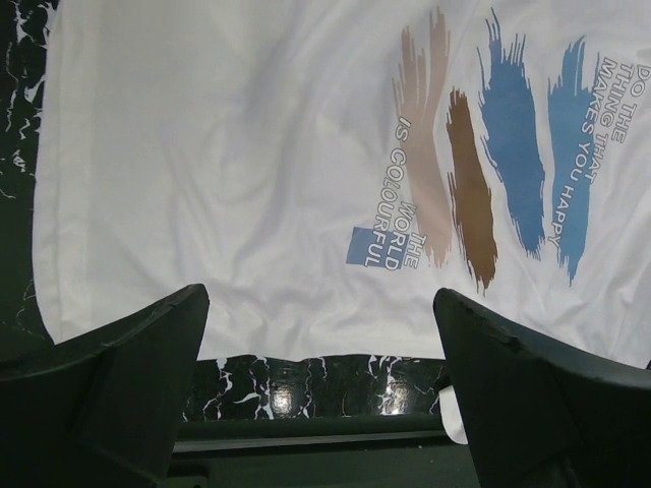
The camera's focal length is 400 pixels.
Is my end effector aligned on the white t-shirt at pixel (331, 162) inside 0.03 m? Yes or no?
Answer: No
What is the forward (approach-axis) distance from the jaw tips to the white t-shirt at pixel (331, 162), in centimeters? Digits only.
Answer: 15.9
